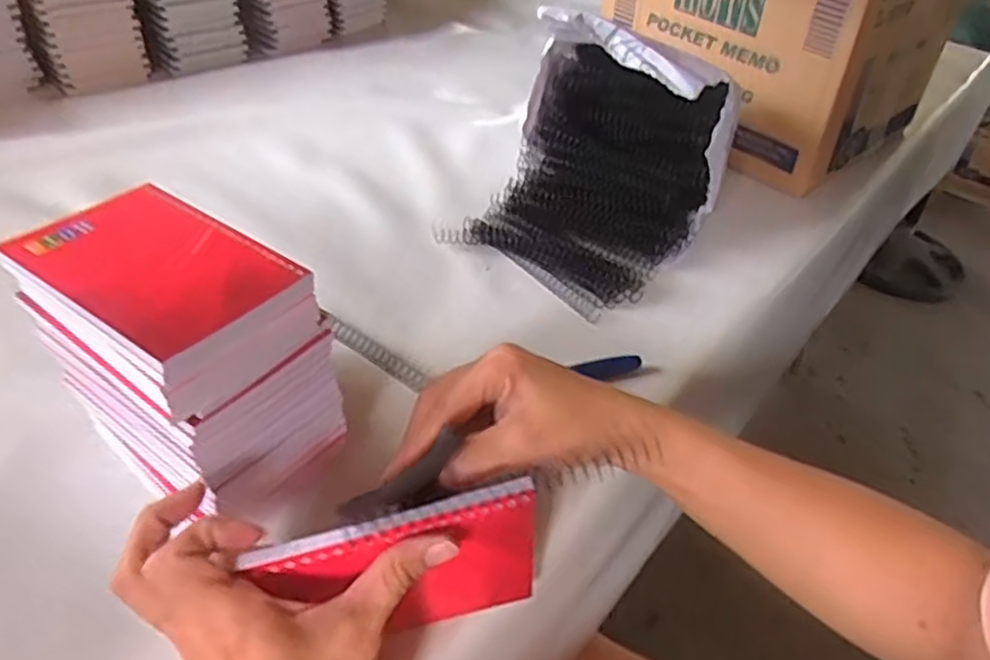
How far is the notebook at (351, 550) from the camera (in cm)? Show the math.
Endpoints: (240, 574), (537, 493)
Real size ≈ 14.2 cm
Apparent size = √((537 − 240)² + (574 − 493)²) = 308 px
Focal length ≈ 700 px
Depth = focal length × real size / apparent size = 700 × 14.2 / 308 = 32.3 cm
